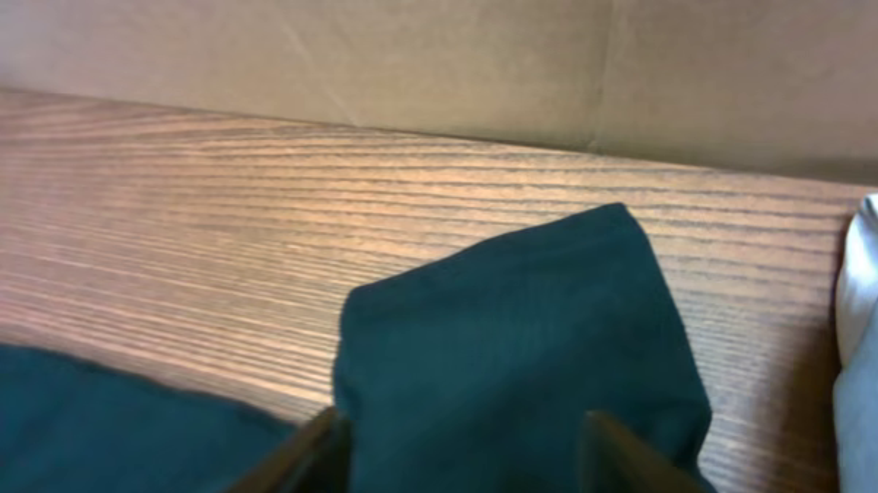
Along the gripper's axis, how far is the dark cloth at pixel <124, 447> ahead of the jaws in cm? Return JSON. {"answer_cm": 10.6}
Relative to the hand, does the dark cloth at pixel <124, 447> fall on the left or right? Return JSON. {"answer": "left"}
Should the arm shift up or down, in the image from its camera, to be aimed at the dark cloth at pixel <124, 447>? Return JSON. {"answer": "down"}
